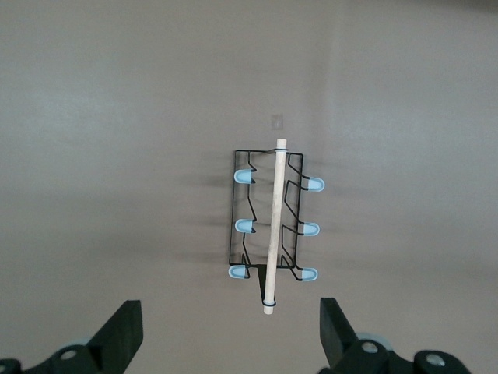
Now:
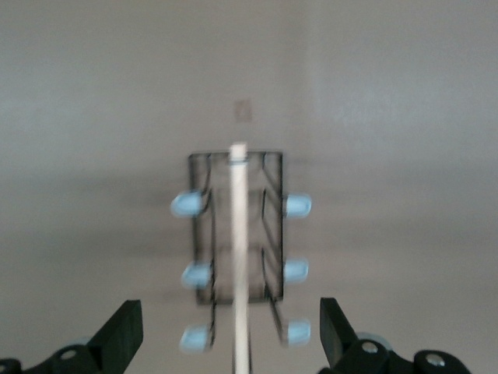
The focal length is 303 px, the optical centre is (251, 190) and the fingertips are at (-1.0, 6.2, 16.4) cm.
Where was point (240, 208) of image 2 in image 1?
[279, 179]
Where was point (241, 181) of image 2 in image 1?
[282, 161]
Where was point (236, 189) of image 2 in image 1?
[279, 167]
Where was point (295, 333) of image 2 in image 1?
[306, 274]
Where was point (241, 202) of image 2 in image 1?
[281, 177]
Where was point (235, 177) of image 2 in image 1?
[279, 159]
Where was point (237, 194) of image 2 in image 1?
[279, 170]
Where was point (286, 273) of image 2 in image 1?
[304, 230]
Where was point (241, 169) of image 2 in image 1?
[283, 154]
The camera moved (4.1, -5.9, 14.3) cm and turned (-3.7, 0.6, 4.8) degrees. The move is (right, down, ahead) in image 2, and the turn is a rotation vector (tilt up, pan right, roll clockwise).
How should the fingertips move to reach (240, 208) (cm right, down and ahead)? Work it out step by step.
Match in image 1: (279, 179)
Lens distortion: small
Corrected for the turn = (279, 179) rotated by (3.7, -0.6, -4.8) degrees = (274, 157)
Parallax in y = 157 − 208 = -51 px
Pixels from centre = 157 − 190 = -33 px
Depth = (focal length × move down − pixels from centre × move ahead) / parallax = (303 × (-5.9) − (-33) × 14.3) / (-51) = (-1787.7 − (-471.9)) / (-51) = -1315.8 / (-51) = 25.8 cm
Right of the camera = (x − centre x) × depth / focal length = (240 − 251) × 25.8 / 303 = -0.9 cm
Down from the camera = (y − centre y) × depth / focal length = (208 − 190) × 25.8 / 303 = 1.5 cm
Offset = (right, down, depth) − fingertips = (-0.9, 1.5, 25.8) − (-1.0, 6.2, 16.4) = (0.1, -4.7, 9.4) cm
Would the fingertips close on that exact spot? no
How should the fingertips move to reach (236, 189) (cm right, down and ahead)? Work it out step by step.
Match in image 1: (279, 167)
Lens distortion: small
Corrected for the turn = (279, 167) rotated by (3.7, -0.6, -4.8) degrees = (273, 145)
Parallax in y = 145 − 189 = -44 px
Pixels from centre = 145 − 190 = -45 px
Depth = (focal length × move down − pixels from centre × move ahead) / parallax = (303 × (-5.9) − (-45) × 14.3) / (-44) = (-1787.7 − (-643.5)) / (-44) = -1144.2 / (-44) = 26.0 cm
Right of the camera = (x − centre x) × depth / focal length = (236 − 251) × 26.0 / 303 = -1.3 cm
Down from the camera = (y − centre y) × depth / focal length = (189 − 190) × 26.0 / 303 = -0.1 cm
Offset = (right, down, depth) − fingertips = (-1.3, -0.1, 26.0) − (-1.0, 6.2, 16.4) = (-0.3, -6.3, 9.6) cm
Would the fingertips close on that exact spot? no
